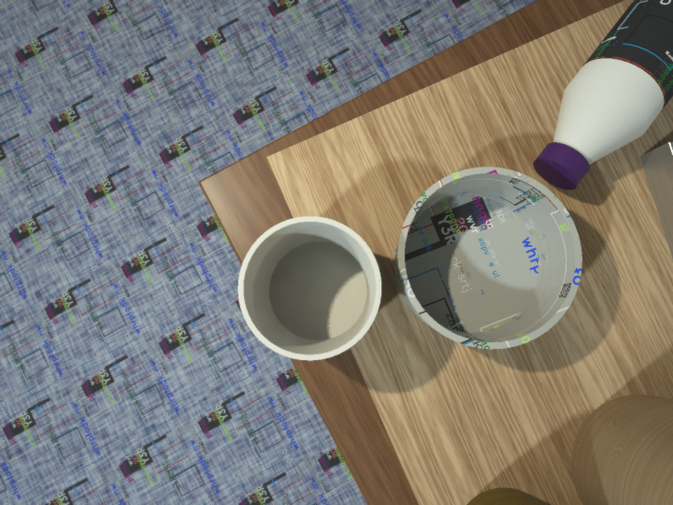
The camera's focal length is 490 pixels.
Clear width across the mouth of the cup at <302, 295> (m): 0.070 m
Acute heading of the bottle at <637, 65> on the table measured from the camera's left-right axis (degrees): 52 degrees
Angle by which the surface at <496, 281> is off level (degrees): 0 degrees
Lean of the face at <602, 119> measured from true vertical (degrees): 67 degrees
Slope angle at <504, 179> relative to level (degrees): 85 degrees
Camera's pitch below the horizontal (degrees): 84 degrees
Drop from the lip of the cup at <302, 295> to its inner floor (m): 0.072 m
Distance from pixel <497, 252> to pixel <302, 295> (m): 0.133 m
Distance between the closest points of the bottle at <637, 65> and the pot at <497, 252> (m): 0.021 m
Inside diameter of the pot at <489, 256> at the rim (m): 0.096 m
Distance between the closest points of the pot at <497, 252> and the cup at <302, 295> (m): 0.013 m
